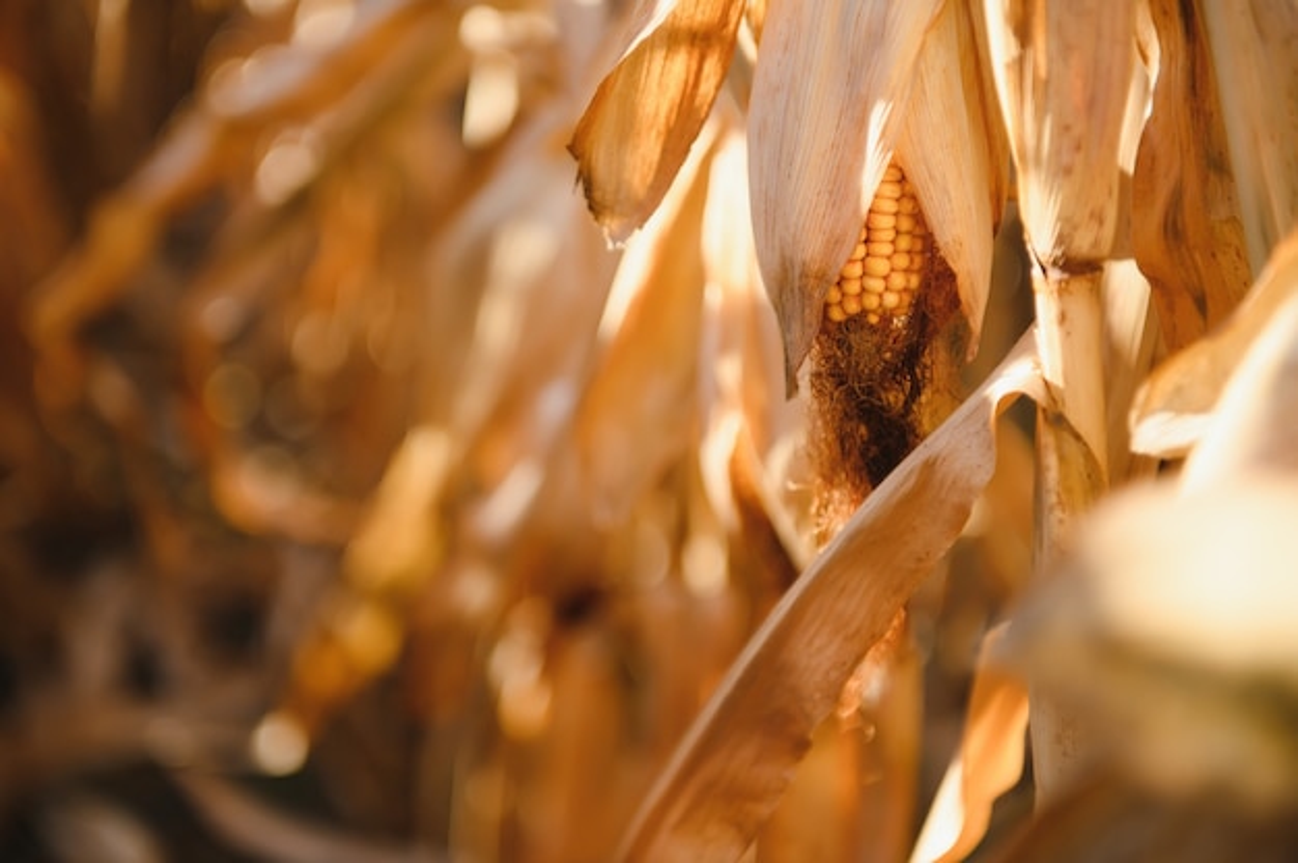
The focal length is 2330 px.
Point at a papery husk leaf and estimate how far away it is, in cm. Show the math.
Pixel: (822, 639)
Opposite edges: (656, 859), (1029, 337)
Size in the image = √((1029 − 656)² + (859 − 337)²) = 642 px
Physical size ≈ 26.7 cm
Depth = focal length × physical size / size in the image = 2330 × 26.7 / 642 = 96.9 cm
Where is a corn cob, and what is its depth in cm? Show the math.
Pixel: (884, 256)
Opposite edges: (865, 318), (909, 181)
Size in the image = √((909 − 865)² + (318 − 181)²) = 144 px
Physical size ≈ 6.0 cm
Depth = focal length × physical size / size in the image = 2330 × 6.0 / 144 = 97.1 cm
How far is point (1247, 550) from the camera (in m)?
0.64
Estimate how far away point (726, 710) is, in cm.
99.0
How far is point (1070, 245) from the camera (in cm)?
92.7
